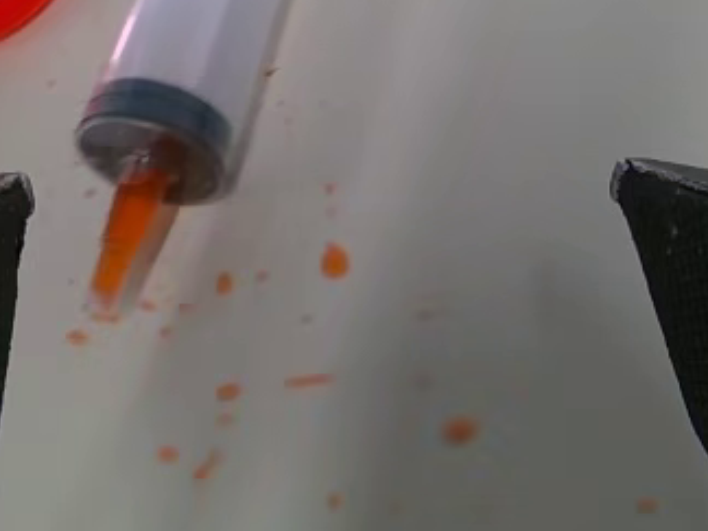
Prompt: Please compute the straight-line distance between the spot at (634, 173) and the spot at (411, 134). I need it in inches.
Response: 3.7 in

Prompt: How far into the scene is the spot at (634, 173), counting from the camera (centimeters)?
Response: 10.5 cm

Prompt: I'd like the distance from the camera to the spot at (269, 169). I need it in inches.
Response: 7.9 in

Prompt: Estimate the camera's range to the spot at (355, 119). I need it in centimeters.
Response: 20.1 cm

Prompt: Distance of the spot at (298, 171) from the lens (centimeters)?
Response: 19.8 cm

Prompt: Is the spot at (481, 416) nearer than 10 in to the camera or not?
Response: Yes

